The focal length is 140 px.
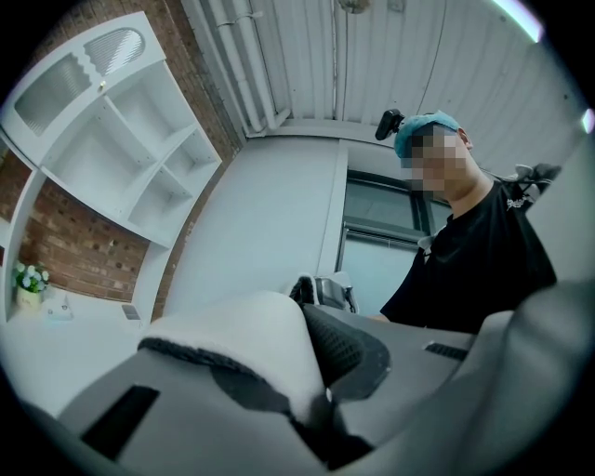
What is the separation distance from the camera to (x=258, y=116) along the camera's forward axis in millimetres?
1069

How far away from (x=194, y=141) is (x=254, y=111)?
2.183ft

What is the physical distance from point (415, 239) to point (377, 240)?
14.90 inches

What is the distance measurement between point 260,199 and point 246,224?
0.761 feet

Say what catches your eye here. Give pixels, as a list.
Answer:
- white padded strap (257,339)

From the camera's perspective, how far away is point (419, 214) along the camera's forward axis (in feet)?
4.21

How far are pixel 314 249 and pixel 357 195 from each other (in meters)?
1.03

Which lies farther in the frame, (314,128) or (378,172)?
(378,172)

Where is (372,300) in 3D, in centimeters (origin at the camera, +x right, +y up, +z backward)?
(59.8, -51.0, -99.2)

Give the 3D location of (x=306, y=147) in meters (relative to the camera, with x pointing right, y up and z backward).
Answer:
(0.089, 0.916, -1.289)

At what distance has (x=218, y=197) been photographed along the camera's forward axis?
44.40 inches

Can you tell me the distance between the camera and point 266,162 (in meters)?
1.24

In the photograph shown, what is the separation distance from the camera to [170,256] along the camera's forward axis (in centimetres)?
85.0

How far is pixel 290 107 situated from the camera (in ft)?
4.03

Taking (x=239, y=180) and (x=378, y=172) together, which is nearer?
(x=239, y=180)

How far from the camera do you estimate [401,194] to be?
4.824 ft

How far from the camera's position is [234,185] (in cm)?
116.2

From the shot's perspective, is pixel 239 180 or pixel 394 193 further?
pixel 394 193
